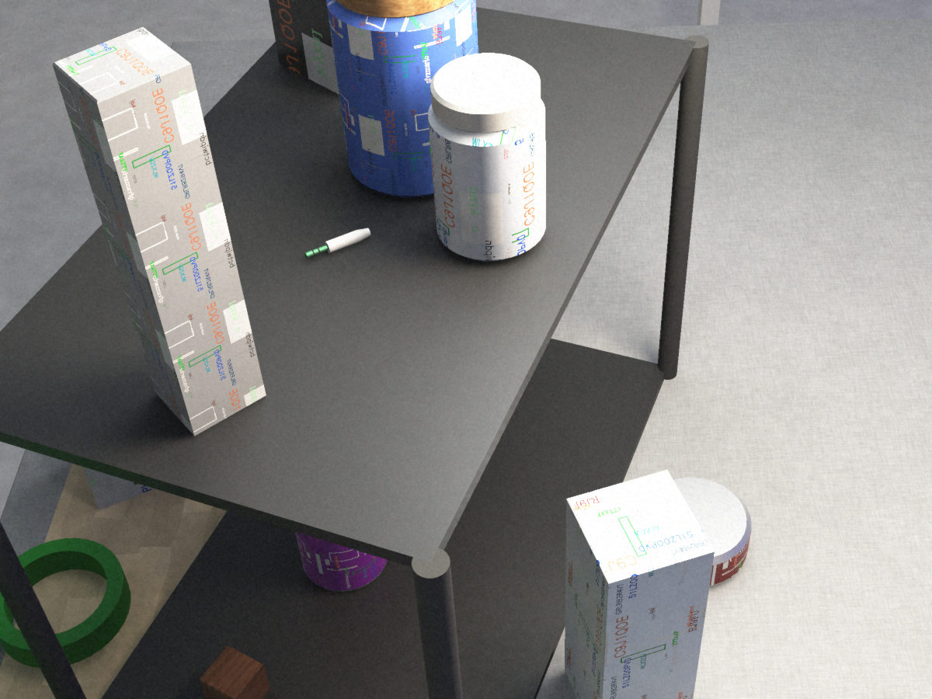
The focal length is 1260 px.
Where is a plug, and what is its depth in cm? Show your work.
Location: (340, 242)
Endpoints: (305, 255), (369, 231)
Size in the image = sqrt((369 - 305)^2 + (255 - 231)^2) = 68 px
True size: about 4.0 cm
Distance from the camera = focal length * true size / size in the image = 1260 * 4.0 / 68 = 74.1 cm
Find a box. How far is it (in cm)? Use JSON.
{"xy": [634, 591], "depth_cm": 73.7}
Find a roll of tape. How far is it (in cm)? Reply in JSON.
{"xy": [96, 623], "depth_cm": 92.1}
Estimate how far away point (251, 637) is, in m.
0.924
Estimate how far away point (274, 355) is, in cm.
67.5
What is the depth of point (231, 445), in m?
0.629
